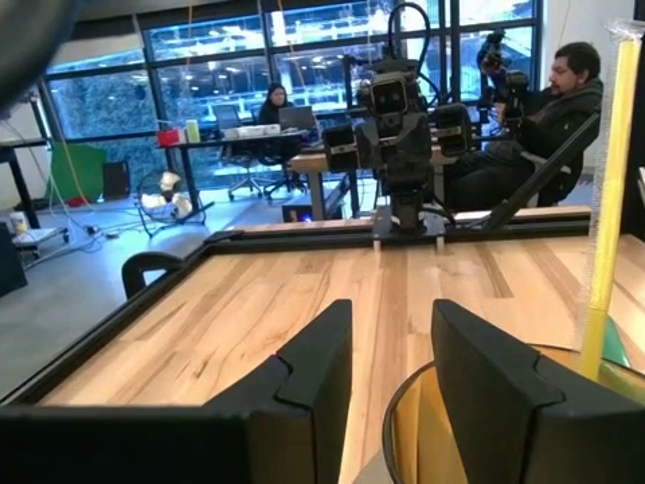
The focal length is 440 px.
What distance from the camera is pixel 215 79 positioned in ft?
14.527

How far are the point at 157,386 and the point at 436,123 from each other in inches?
17.61

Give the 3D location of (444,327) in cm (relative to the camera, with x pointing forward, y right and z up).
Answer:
(9.4, 2.7, -1.9)

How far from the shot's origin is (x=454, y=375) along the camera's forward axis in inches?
3.43

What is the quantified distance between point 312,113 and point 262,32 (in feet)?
3.645

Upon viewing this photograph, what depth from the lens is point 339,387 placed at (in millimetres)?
81

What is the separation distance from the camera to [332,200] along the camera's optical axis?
243.3 cm

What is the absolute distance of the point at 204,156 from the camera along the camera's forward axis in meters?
4.330

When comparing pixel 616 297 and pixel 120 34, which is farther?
pixel 120 34

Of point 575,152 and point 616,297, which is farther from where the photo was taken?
point 575,152

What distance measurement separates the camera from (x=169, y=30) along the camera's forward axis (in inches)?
172.41

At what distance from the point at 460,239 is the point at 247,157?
350.8cm

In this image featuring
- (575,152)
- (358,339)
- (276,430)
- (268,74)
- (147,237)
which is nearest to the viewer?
(276,430)

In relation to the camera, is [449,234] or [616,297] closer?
[616,297]

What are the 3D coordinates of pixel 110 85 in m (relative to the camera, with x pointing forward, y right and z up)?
(4.625, -2.163, 1.605)

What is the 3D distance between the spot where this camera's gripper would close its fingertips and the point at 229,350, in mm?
403

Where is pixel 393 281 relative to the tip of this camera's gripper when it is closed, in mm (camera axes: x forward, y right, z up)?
(490, 80, -35)

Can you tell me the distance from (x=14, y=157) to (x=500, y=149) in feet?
12.275

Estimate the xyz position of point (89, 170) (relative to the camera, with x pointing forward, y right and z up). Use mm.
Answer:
(4733, -2432, 751)

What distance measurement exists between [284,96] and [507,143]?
2.346 m

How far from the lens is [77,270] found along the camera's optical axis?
338.9 cm

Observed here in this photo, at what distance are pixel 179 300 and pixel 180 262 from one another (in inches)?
3.94

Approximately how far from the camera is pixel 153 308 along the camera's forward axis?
1.982ft

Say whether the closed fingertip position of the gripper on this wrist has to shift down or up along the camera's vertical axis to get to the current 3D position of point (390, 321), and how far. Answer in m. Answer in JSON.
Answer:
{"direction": "down", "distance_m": 0.071}

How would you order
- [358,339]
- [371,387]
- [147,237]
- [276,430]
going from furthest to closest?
[147,237] > [358,339] > [371,387] > [276,430]

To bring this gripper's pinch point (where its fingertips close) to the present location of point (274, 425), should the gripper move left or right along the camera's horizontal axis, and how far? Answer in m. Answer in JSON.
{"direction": "left", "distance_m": 0.023}

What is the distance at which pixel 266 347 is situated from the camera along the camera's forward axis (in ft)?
1.563
